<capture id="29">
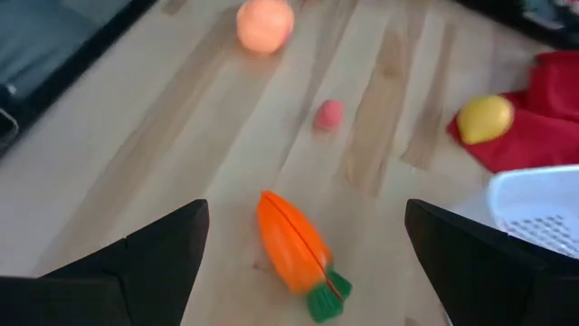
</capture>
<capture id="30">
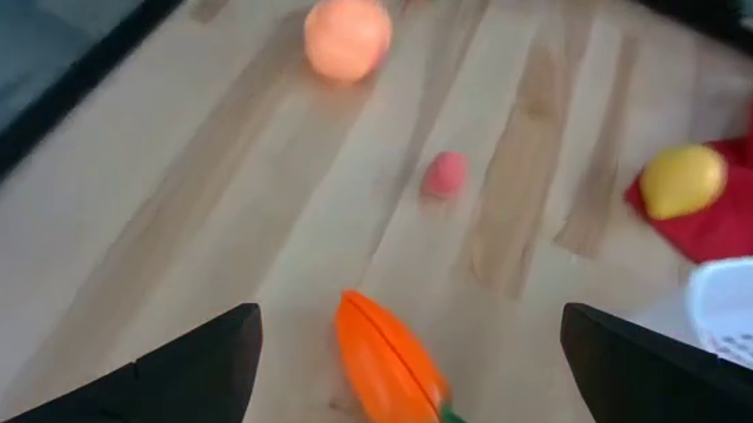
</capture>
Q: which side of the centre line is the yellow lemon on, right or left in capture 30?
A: right
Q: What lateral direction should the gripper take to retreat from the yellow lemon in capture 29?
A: left
